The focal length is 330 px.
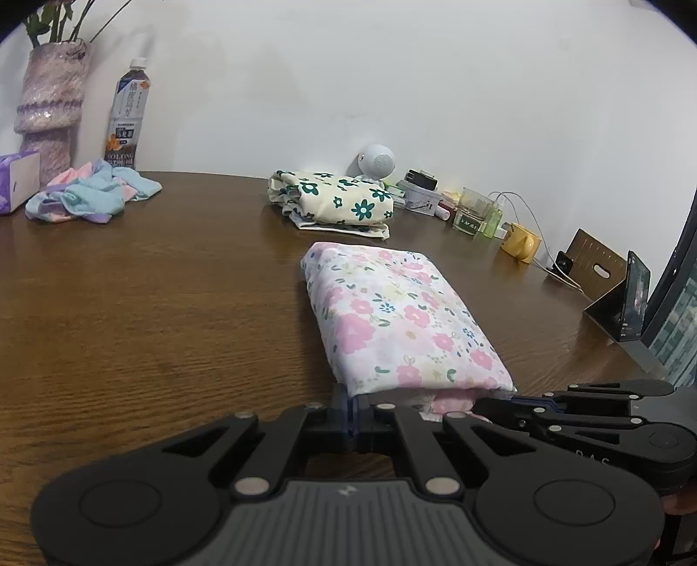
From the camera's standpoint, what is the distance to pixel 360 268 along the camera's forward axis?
0.230 meters

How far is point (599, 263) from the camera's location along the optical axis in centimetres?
108.0

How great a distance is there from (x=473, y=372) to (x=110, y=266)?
0.283m

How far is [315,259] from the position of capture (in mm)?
258

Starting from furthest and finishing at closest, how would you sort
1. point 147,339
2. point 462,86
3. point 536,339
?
1. point 462,86
2. point 536,339
3. point 147,339

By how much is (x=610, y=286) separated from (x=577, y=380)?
1.123 metres

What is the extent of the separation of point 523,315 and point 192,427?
0.431 metres

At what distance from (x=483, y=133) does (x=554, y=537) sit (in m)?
1.010

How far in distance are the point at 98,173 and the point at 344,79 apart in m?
0.515

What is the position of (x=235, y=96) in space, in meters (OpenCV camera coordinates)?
(-0.215, -0.419, 0.489)

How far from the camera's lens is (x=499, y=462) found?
63 millimetres

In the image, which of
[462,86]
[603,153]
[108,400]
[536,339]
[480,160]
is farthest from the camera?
[603,153]

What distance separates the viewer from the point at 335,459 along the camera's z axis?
5.95 inches

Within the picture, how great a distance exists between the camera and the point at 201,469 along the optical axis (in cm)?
6.1

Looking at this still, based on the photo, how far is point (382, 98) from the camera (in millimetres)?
620

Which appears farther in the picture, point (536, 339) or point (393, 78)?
point (393, 78)

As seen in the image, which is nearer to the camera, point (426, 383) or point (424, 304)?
point (426, 383)

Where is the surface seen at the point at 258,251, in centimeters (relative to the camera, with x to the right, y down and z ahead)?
(-9.3, -6.5, 31.9)

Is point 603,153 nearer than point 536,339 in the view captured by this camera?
No

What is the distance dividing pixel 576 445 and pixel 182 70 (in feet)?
2.348

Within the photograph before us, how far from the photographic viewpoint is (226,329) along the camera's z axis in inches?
8.16

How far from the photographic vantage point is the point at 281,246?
34.7cm

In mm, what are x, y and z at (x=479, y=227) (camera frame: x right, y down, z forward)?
(331, -223, 754)
